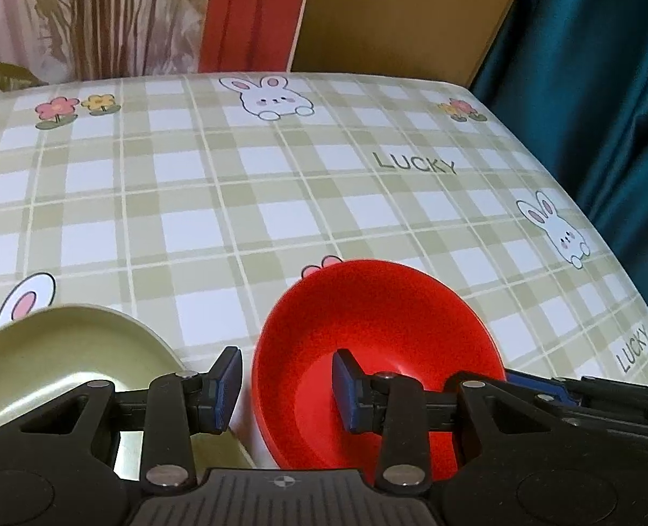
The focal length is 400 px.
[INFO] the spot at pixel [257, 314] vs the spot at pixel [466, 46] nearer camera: spot at pixel [257, 314]
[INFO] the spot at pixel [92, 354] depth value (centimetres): 13
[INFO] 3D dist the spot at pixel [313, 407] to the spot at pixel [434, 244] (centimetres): 15
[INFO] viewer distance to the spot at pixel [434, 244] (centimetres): 26
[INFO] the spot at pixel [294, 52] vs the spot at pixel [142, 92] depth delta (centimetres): 10
